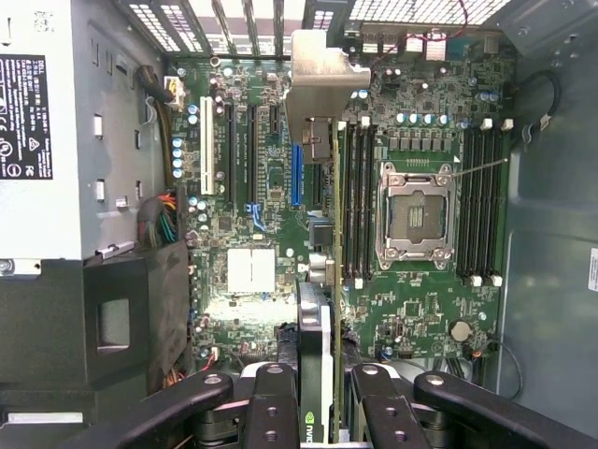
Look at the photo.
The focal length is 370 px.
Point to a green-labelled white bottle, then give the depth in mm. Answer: I can't answer that: there isn't a green-labelled white bottle in the photo.
What's the camera depth reading for the rectangular gpu located at [316, 328]? Answer: 129 mm.
depth of the green motherboard located at [253, 187] Answer: 344 mm.
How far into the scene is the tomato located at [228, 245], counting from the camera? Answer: No tomato in view, so I can't say.
